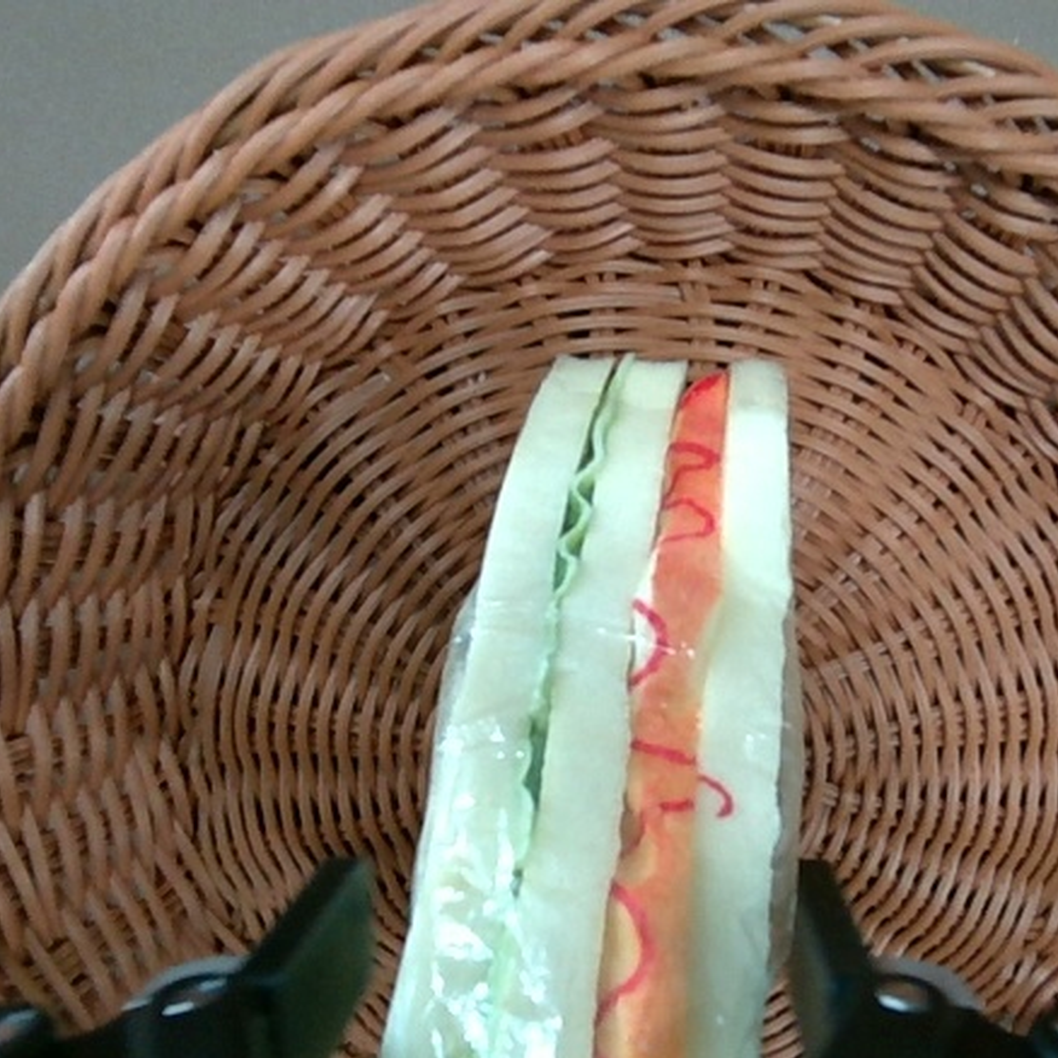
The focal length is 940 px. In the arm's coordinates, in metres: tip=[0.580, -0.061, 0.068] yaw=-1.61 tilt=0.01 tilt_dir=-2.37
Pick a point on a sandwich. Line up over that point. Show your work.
Sandwich: pixel (626, 798)
Spot straight below the gripper: (584, 892)
Offset right in the image ≈ 0.008 m
Offset up in the image ≈ 0.029 m
Image right, in the arm's axes = (cos(yaw), sin(yaw)) = (cos(-1.61), sin(-1.61)) = (-0.039, -0.999)
Image up, in the arm's axes = (-sin(yaw), cos(yaw)) = (0.999, -0.039)
Move = offset right * image right + offset up * image up = 0.008 * (-0.039, -0.999) + 0.029 * (0.999, -0.039) = (0.029, -0.009) m
New position = tip + move = (0.580, -0.061) + (0.029, -0.009) = (0.609, -0.070) m
Length of the move = sqrt(0.029^2 + (-0.009)^2) = 0.030 m
Lined up before the move (within 0.02 m)? 0.030 >= 0.02, so no
